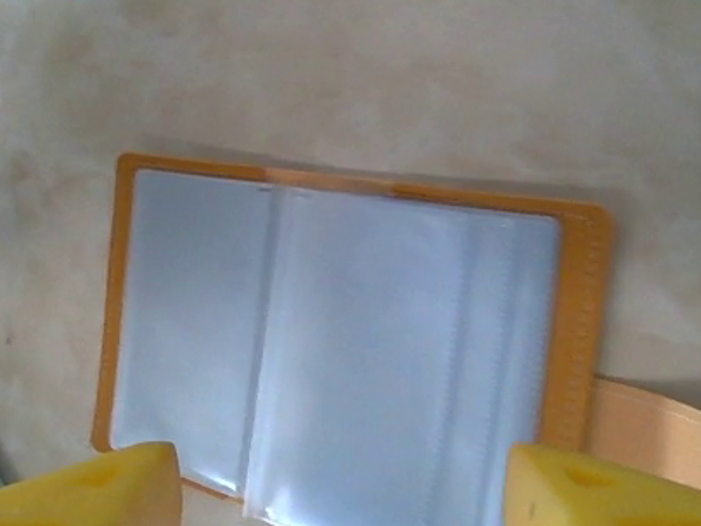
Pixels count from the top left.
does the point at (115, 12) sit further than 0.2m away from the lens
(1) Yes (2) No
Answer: 1
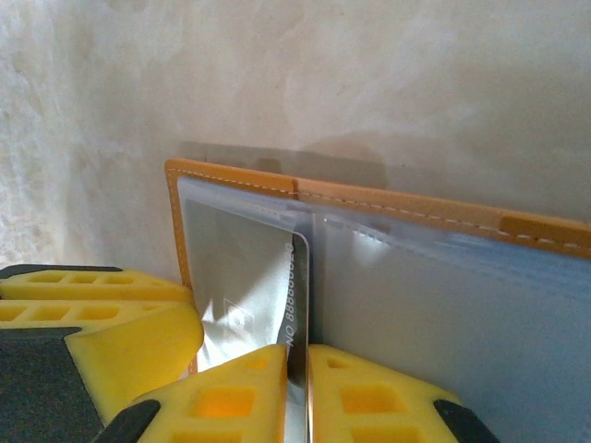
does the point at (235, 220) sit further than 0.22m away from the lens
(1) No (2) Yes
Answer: 1
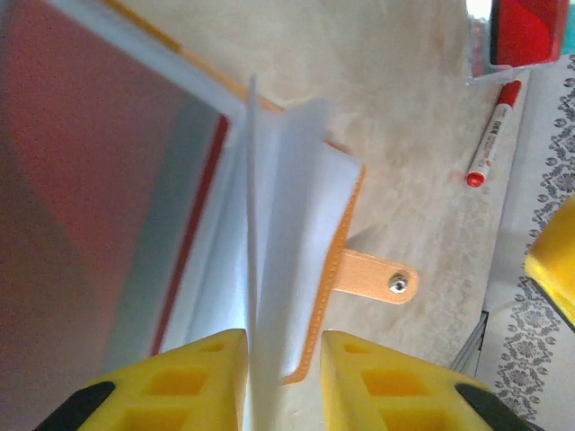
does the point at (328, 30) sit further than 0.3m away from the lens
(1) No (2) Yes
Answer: 1
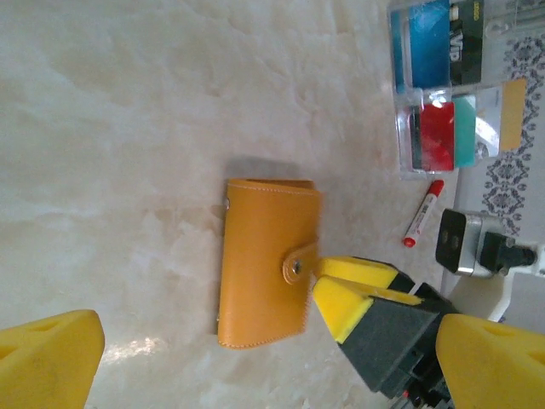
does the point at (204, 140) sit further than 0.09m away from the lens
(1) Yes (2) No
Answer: 1
